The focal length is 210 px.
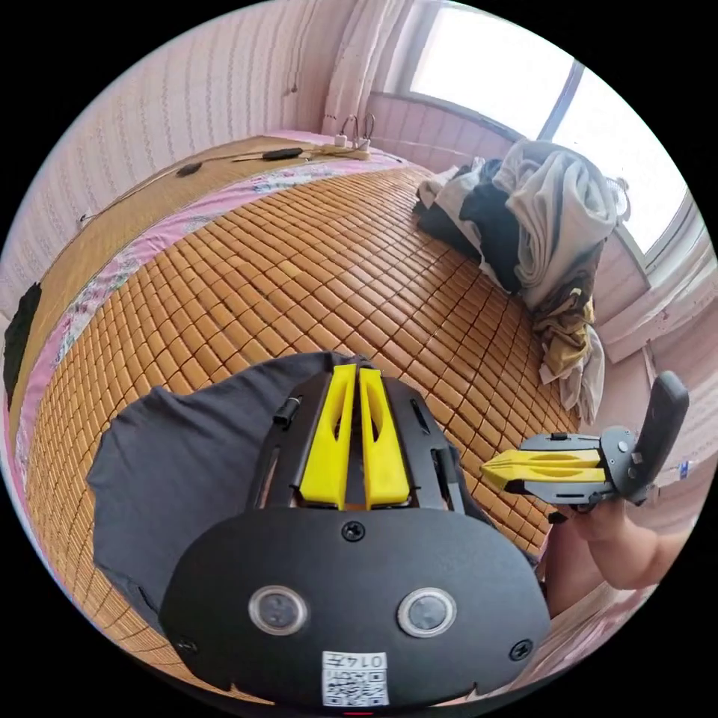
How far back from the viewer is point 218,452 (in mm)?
174

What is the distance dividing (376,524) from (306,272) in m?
0.31

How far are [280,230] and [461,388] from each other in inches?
15.41

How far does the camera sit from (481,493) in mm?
204

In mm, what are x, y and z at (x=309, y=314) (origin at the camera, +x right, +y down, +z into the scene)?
(-66, -68, 260)

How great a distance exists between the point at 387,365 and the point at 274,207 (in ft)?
1.33

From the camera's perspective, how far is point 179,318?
21.8 centimetres

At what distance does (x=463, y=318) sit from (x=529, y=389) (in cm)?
16.6

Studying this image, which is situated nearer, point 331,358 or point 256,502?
point 256,502

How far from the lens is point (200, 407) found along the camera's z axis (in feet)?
0.60

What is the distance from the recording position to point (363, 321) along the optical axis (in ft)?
0.88

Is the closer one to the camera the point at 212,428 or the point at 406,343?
the point at 212,428

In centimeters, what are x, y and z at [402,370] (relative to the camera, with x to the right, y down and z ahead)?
(5.1, 0.4, 25.2)

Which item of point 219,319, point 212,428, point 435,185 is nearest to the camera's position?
point 212,428

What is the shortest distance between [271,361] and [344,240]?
0.827ft

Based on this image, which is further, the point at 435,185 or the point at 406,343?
the point at 435,185

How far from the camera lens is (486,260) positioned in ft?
1.14

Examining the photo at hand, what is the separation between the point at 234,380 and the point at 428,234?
45.4cm

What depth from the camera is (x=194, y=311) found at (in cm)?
22.7

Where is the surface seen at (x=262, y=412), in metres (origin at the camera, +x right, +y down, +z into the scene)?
(-0.100, 0.046, 0.199)

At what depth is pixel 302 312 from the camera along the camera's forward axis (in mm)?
258

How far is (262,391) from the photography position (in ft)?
0.68

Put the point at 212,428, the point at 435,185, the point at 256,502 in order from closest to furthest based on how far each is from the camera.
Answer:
the point at 256,502 < the point at 212,428 < the point at 435,185
